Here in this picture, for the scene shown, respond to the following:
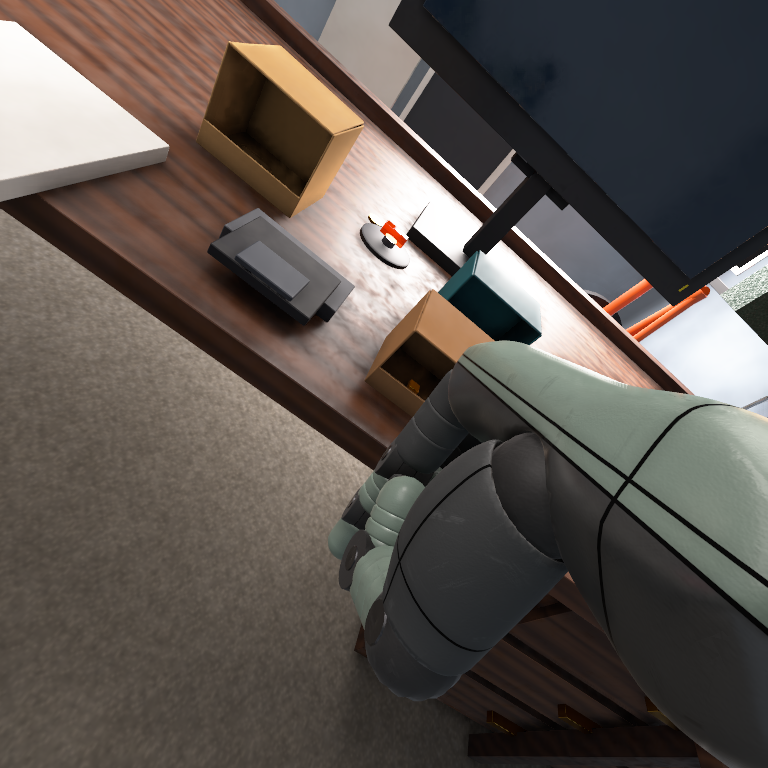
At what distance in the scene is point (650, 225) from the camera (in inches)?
33.78

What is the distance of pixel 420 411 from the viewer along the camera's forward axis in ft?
0.542

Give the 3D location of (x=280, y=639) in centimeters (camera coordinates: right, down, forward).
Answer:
(-25.7, 63.4, 100.8)

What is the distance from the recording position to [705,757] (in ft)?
2.363

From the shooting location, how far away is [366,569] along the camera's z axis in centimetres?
13.5

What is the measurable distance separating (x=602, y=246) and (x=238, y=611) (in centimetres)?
330.5

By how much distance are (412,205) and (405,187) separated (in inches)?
3.55

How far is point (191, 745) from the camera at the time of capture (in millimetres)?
809

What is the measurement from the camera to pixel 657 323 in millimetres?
2105

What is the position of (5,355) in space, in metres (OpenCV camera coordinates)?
(-0.937, -0.071, 1.006)

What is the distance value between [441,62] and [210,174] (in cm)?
52.0

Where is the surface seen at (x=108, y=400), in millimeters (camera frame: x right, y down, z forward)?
(-739, 44, 1089)

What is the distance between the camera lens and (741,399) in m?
1.908

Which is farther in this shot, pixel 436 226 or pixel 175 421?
pixel 175 421

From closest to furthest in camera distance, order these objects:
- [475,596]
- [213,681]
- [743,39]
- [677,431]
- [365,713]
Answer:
[677,431], [475,596], [743,39], [213,681], [365,713]

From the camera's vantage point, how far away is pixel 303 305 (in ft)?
1.647

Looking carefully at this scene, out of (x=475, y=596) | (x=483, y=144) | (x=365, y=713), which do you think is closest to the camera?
(x=475, y=596)

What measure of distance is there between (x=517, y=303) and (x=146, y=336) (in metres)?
1.115

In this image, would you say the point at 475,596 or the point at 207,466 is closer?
the point at 475,596

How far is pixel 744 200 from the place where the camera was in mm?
794

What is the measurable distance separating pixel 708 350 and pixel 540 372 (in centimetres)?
276.8

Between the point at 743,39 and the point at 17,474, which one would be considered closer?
the point at 743,39

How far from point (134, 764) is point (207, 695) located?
0.487 ft
